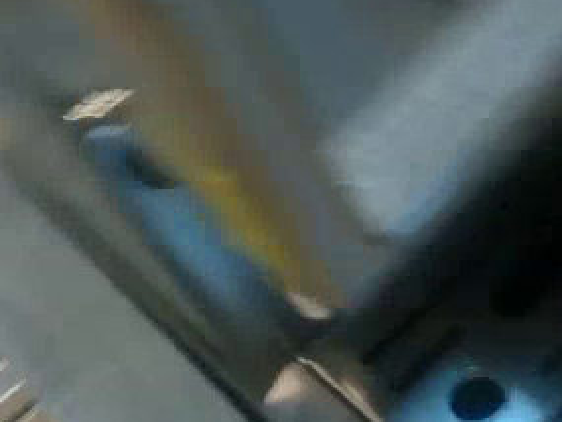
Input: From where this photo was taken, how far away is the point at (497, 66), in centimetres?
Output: 21.1 cm
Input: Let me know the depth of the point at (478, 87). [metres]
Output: 0.210 m
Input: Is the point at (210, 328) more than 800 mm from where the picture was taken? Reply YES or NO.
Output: NO
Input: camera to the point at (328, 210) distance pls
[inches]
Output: 8.1 in
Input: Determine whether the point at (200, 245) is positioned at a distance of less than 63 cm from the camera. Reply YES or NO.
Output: YES
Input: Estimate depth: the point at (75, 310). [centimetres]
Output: 45.6 cm
